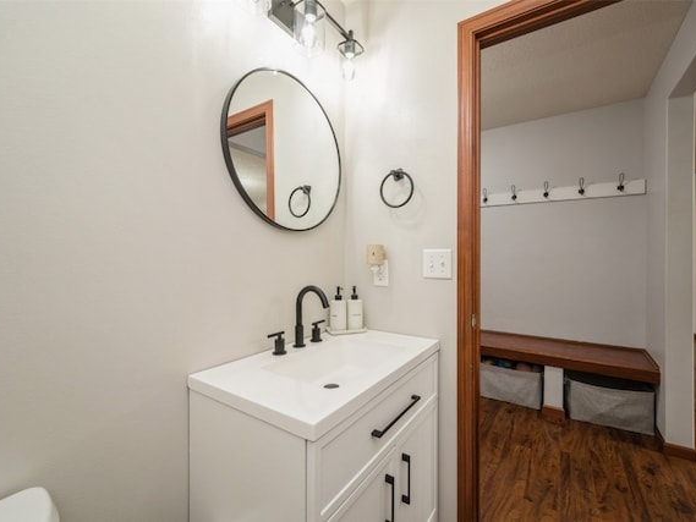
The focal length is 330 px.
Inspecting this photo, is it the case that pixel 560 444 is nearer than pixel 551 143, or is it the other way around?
pixel 560 444

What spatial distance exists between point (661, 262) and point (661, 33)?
138cm

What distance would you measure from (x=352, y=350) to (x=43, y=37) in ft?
4.23

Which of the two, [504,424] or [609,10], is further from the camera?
[504,424]

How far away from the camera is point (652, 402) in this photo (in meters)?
2.18

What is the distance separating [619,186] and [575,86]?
35.1 inches

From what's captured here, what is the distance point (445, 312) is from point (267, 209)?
0.84 meters

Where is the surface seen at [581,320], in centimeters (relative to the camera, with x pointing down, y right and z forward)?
(52, 204, 278)

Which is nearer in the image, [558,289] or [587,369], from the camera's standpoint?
[587,369]

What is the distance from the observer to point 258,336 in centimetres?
125

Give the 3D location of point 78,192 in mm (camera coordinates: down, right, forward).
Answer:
(-165, -647, 806)

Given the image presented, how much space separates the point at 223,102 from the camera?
3.70 feet

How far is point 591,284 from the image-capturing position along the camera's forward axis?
274 cm

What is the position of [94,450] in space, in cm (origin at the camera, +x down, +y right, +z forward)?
(47, -63, 83)

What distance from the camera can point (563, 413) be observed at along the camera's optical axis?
2.45 m

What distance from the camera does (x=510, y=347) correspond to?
2654 mm

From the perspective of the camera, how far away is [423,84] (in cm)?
143

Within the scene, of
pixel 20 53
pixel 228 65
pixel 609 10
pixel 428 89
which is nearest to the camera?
pixel 20 53

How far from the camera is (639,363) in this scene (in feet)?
7.36

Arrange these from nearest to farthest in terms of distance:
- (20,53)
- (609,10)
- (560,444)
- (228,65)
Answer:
1. (20,53)
2. (228,65)
3. (609,10)
4. (560,444)

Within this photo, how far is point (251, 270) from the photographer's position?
122 cm

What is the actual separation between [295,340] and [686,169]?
98.1 inches

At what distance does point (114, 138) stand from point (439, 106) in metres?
1.18
